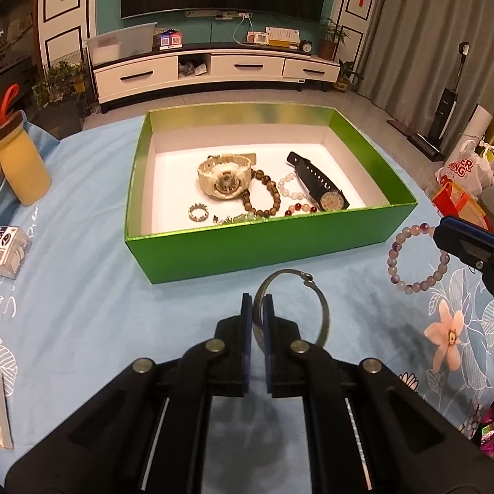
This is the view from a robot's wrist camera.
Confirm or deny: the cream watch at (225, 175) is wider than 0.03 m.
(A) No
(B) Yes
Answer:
(B) Yes
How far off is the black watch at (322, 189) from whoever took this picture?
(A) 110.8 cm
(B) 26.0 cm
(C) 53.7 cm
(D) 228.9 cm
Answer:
(B) 26.0 cm
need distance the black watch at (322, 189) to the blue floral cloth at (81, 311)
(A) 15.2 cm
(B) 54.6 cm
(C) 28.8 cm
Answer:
(C) 28.8 cm
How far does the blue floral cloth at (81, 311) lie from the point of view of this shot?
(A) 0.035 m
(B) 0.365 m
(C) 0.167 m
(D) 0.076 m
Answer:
(C) 0.167 m
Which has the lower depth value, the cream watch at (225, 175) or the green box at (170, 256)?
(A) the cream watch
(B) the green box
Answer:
(B) the green box
